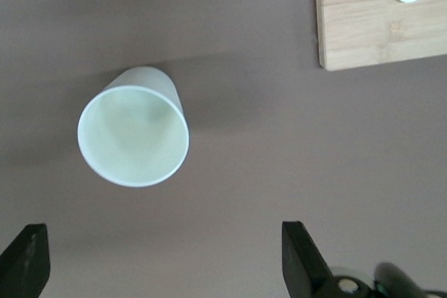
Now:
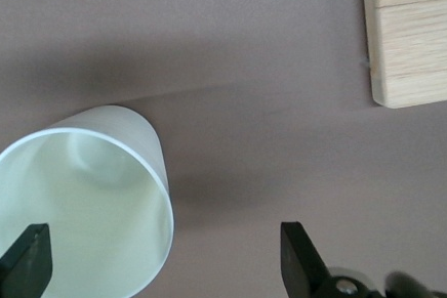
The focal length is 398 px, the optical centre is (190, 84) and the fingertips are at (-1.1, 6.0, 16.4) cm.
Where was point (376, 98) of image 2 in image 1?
[321, 63]
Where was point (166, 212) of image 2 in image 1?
[184, 131]
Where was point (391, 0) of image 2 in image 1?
[331, 0]
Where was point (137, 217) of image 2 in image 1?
[165, 136]
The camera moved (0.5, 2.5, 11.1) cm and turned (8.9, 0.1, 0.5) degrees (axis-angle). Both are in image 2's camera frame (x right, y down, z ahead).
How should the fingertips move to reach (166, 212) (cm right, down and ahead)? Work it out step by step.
In image 1: (184, 131)
Lens distortion: small, but the point shifts too little to triangulate reliably
Depth by eye ≈ 16.2 cm
Right of the camera = (x - centre x) · depth / focal length = (166 - 190) · 16.2 / 398 = -1.0 cm
Down from the camera = (y - centre y) · depth / focal length = (212 - 84) · 16.2 / 398 = 5.2 cm
From the fingertips = (right, down, depth) - fingertips = (-1.0, 5.2, 16.2) - (-1.1, 6.0, 16.4) = (0.1, -0.8, -0.2) cm
Between the fingers? yes
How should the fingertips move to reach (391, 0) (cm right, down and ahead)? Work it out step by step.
In image 1: (331, 0)
Lens distortion: small
Without the rotation = (331, 0) rotated by (-8.9, -0.1, -0.5) degrees = (327, 62)
Parallax in x = 327 - 391 = -64 px
Pixels from centre = 327 - 190 = 137 px
Depth = (focal length · move right - pixels from centre · move ahead) / parallax = (398 · 0.5 - 137 · 11.1) / (-64) = (199 - 1520.7) / (-64) = -1321.7 / (-64) = 20.7 cm
Right of the camera = (x - centre x) · depth / focal length = (391 - 190) · 20.7 / 398 = 10.5 cm
Down from the camera = (y - centre y) · depth / focal length = (0 - 84) · 20.7 / 398 = -4.4 cm
From the fingertips = (right, down, depth) - fingertips = (10.5, -4.4, 20.7) - (-1.1, 6.0, 16.4) = (11.6, -10.4, 4.3) cm
Between the fingers? no
